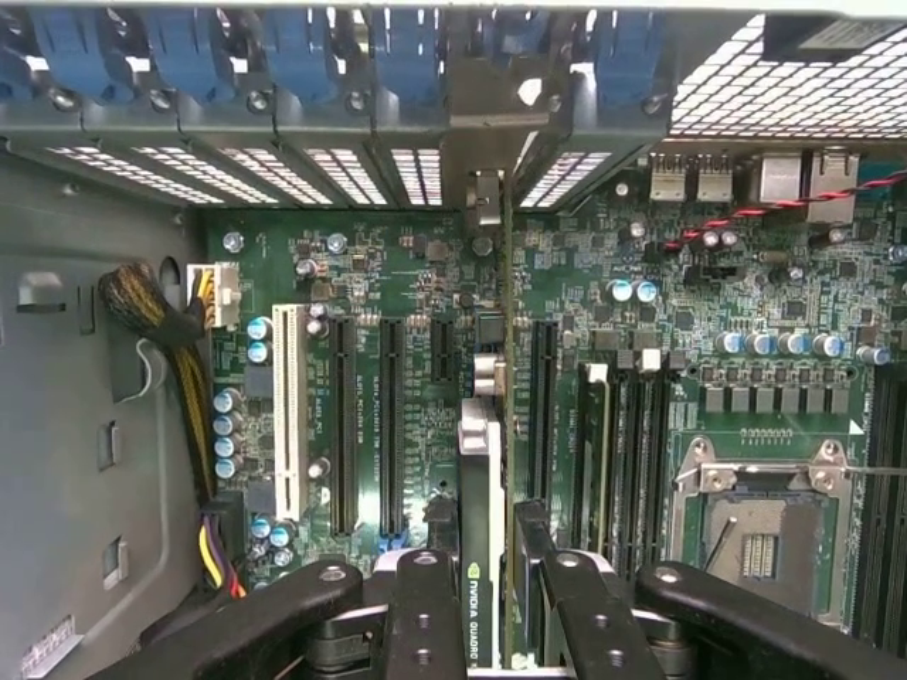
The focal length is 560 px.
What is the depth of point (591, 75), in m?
0.114
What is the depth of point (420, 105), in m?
0.115
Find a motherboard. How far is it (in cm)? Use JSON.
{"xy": [690, 390], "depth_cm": 23.2}
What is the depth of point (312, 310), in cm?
21.8
